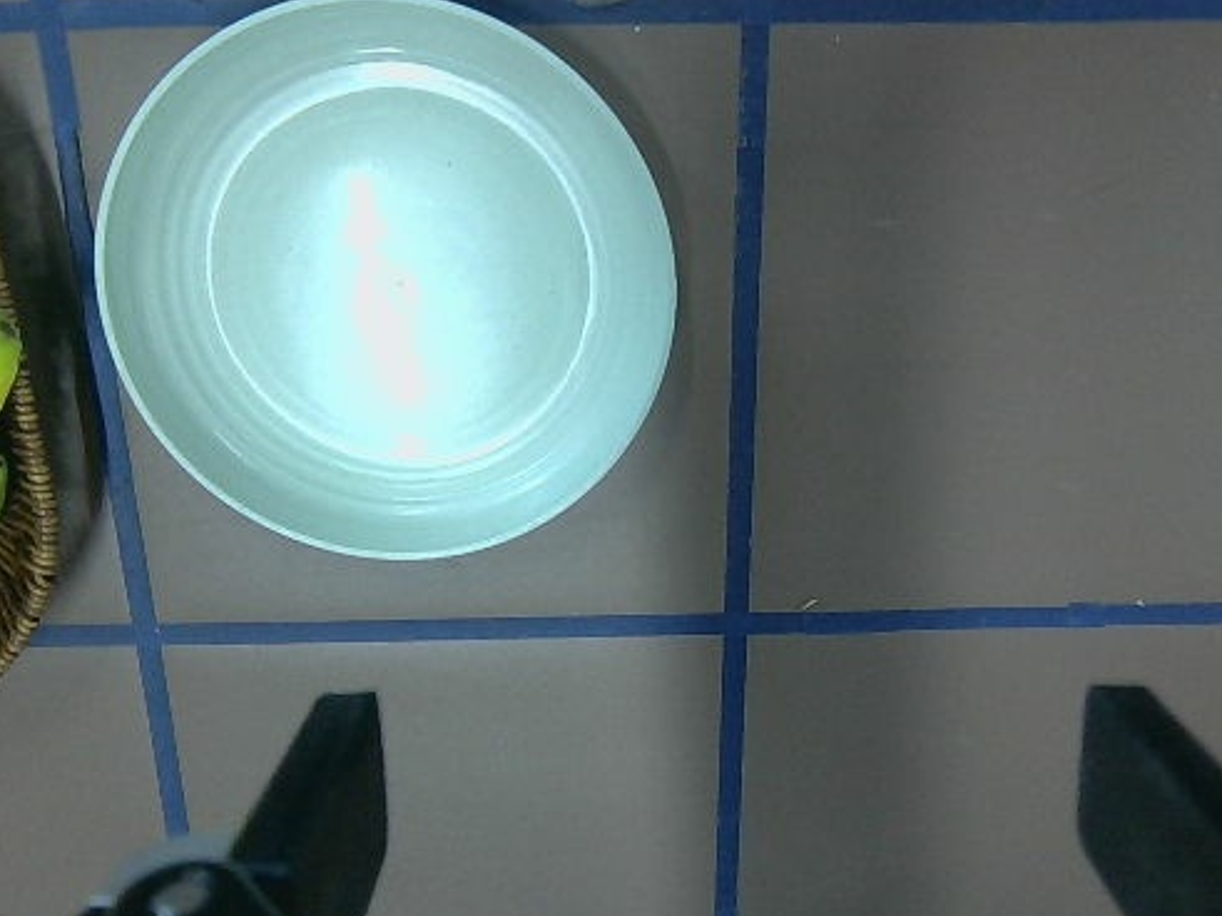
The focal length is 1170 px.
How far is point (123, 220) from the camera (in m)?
0.391
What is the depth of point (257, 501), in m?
0.425
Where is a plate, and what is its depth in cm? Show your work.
Pixel: (387, 272)
Edge pixels: (122, 144), (648, 406)
Apparent span = √((648 − 122)² + (406 − 144)²) = 588 px
Real span ≈ 19.6 cm
Depth = focal length × real span ÷ apparent span = 1170 × 19.6 ÷ 588 = 39.0 cm
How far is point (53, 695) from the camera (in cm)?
47.8
